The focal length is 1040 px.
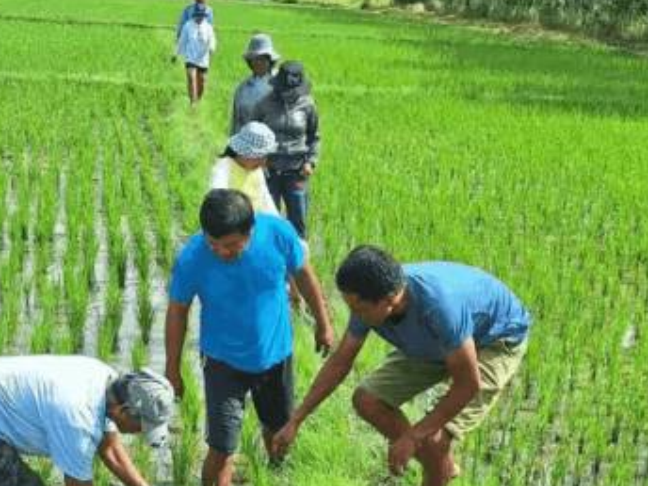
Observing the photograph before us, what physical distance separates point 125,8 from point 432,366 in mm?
32527

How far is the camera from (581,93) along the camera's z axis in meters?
15.9

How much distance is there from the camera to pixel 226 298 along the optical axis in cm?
343

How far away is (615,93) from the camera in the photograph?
1614 centimetres

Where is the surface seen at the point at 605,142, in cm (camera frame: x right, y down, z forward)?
(285, -100, 1122)

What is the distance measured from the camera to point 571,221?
25.6 feet

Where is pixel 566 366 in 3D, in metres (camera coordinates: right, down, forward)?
(1.12, 0.59, 4.99)

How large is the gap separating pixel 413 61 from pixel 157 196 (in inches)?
492

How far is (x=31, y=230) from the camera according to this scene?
23.0 ft

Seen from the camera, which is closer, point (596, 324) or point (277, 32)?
point (596, 324)

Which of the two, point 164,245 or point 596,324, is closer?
point 596,324

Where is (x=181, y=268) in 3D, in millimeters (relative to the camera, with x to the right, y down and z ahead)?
(-477, 86, 3449)

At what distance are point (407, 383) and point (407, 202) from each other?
4428mm

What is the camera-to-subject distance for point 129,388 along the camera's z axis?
9.14ft

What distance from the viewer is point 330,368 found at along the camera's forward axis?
10.8ft

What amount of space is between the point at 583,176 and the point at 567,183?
323mm

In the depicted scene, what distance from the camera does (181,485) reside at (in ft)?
12.2

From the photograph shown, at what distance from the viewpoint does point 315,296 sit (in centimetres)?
376

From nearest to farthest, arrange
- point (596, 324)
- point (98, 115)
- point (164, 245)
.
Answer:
point (596, 324)
point (164, 245)
point (98, 115)

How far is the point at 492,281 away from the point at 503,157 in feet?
22.9

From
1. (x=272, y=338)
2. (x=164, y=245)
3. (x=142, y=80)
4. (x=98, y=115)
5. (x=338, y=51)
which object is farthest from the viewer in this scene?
(x=338, y=51)

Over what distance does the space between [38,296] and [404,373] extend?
281 cm

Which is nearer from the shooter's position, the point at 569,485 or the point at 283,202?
the point at 569,485
